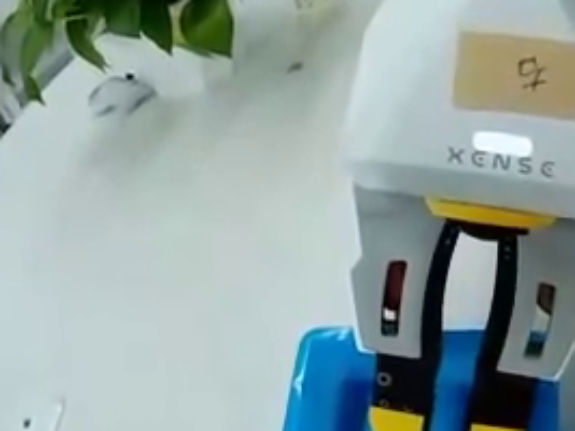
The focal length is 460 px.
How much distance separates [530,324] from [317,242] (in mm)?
208

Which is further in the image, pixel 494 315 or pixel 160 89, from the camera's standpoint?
pixel 160 89

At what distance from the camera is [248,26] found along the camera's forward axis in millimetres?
683

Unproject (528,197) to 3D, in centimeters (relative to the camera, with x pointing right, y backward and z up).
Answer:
(4.2, -7.2, 0.4)

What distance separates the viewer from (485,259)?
0.27m

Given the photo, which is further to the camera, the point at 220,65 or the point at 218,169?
the point at 220,65

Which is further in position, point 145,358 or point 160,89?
point 160,89

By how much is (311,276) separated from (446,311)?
97 millimetres

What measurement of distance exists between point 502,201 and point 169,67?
0.56 m

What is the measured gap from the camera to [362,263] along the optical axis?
0.15m

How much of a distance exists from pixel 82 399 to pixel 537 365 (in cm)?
32.0

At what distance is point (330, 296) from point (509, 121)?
23.6cm

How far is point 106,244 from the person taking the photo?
42.2 cm

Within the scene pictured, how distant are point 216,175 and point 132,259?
0.11 meters

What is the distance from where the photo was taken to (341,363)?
0.23 meters

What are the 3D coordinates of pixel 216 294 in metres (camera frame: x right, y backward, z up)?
(-0.054, -0.331, -0.056)

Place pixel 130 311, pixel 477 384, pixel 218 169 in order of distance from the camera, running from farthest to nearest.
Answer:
pixel 218 169 → pixel 130 311 → pixel 477 384

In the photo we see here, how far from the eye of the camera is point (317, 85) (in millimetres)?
483

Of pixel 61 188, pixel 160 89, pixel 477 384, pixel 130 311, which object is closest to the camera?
pixel 477 384

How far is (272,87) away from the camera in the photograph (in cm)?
51.3

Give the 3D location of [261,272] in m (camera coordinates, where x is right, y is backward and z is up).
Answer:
(-0.019, -0.329, -0.040)

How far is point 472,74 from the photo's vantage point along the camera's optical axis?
0.237 ft

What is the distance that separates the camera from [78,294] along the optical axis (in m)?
0.39
